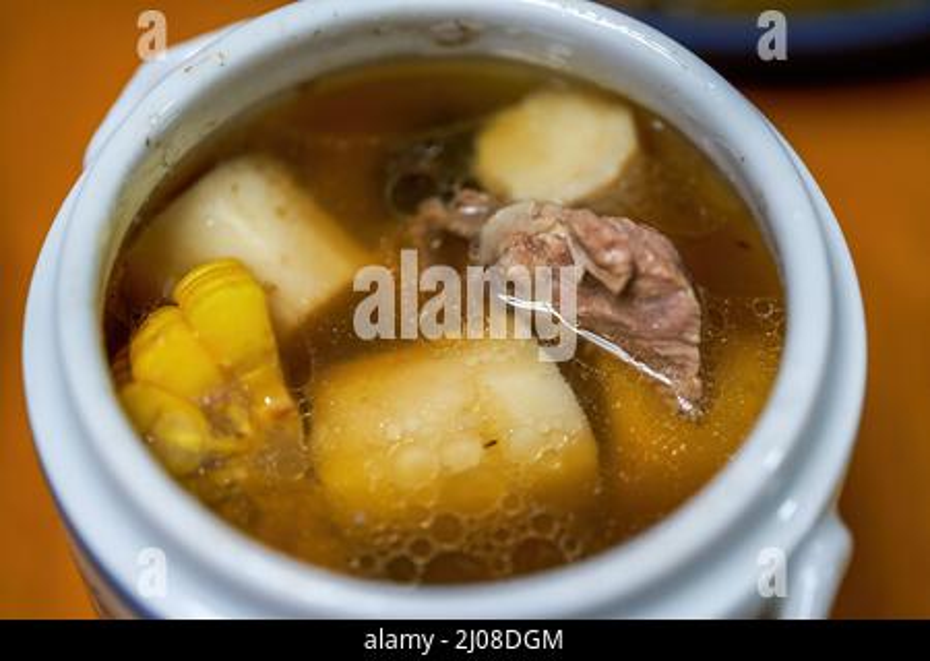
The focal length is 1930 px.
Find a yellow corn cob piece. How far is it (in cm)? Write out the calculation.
Position in the image: (207, 370)
Edges: (193, 469), (220, 261)
Size in the image = sqrt((220 - 193)**2 + (469 - 261)**2) = 210 px
Actual size ~ 3.5 cm
Depth = focal length * actual size / size in the image = 1930 * 3.5 / 210 = 32.2 cm
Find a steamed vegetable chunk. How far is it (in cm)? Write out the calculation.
Position in the image: (449, 432)
Edges: (313, 434), (590, 432)
Size in the image = sqrt((590 - 313)**2 + (434 - 432)**2) = 277 px
Actual size ~ 4.6 cm
Depth = focal length * actual size / size in the image = 1930 * 4.6 / 277 = 32.1 cm
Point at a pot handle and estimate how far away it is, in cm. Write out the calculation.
Position in the image: (145, 85)
Edges: (85, 151), (236, 23)
Size in the image = sqrt((236 - 85)**2 + (151 - 23)**2) = 198 px
Actual size ~ 3.6 cm
Depth = focal length * actual size / size in the image = 1930 * 3.6 / 198 = 35.1 cm
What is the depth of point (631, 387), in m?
0.331
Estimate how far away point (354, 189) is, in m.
0.368
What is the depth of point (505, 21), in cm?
34.7
